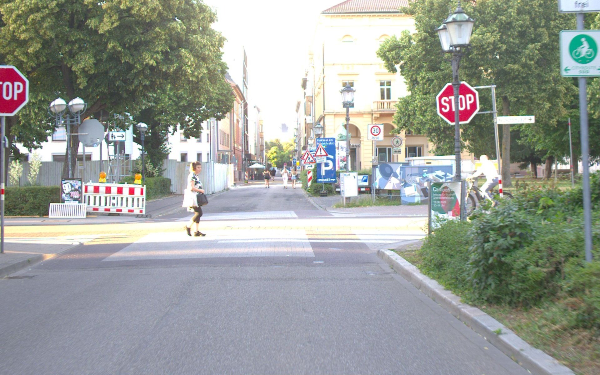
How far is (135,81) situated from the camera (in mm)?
37897

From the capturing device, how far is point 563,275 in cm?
1058

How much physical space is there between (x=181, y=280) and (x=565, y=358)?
8.15 meters

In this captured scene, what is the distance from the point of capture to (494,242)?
35.8 feet

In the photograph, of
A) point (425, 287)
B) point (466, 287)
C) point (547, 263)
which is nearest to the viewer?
point (547, 263)

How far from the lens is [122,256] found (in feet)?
65.4

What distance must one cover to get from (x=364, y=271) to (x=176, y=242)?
7.06m

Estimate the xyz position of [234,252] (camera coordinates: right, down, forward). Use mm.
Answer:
(-1180, 1277, 20013)

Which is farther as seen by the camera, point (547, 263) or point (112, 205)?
point (112, 205)

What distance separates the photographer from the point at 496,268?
1095 cm

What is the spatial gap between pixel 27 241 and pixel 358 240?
284 inches

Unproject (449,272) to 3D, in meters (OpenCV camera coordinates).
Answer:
(2.02, 1.19, 14.33)

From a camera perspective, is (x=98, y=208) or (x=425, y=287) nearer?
(x=425, y=287)

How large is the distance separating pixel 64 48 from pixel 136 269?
24552 mm

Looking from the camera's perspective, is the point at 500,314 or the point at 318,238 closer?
the point at 500,314

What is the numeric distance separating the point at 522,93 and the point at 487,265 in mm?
39260

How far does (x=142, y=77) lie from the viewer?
3751cm

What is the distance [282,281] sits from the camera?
15.3m

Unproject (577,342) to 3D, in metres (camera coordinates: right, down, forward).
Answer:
(2.25, 1.27, 8.59)

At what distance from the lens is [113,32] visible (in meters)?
36.0

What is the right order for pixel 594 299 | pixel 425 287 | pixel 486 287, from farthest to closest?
pixel 425 287, pixel 486 287, pixel 594 299

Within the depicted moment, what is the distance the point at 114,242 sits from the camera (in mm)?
23506

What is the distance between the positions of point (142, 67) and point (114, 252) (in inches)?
694
